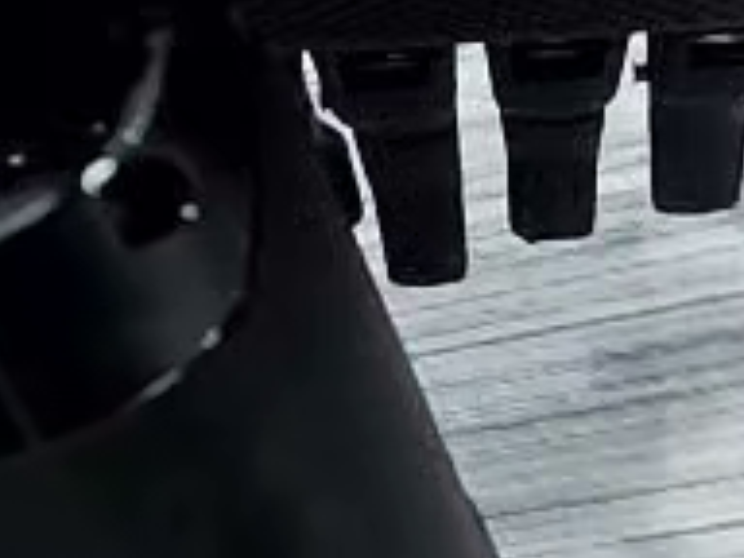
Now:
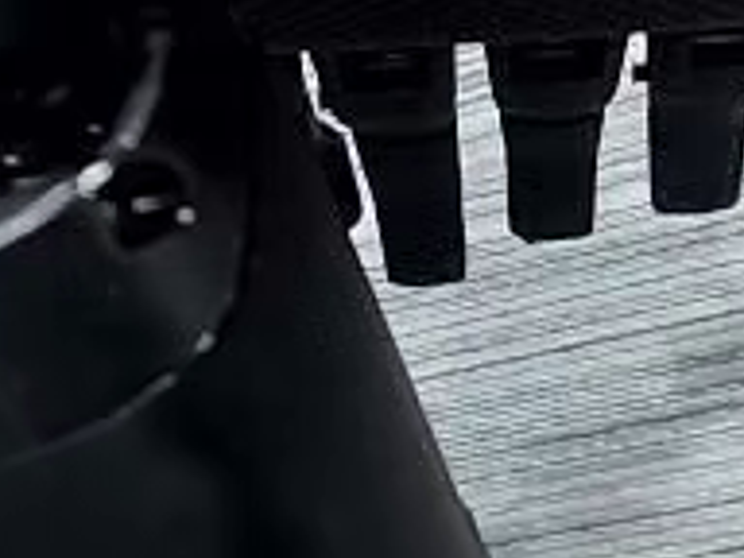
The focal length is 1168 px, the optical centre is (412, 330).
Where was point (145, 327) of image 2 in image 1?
on the gripper
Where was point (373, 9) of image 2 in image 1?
on the gripper
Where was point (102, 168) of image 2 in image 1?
on the gripper
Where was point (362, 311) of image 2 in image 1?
on the gripper
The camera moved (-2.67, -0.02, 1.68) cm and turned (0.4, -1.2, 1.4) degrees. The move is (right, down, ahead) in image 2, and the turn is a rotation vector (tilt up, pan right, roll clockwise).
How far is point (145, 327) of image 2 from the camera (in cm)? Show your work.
In image 1: it moves with the camera, so can't triangulate
Depth by eye ≈ 6.5 cm
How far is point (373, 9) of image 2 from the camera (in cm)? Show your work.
In image 1: it moves with the camera, so can't triangulate
Depth by eye ≈ 7.0 cm
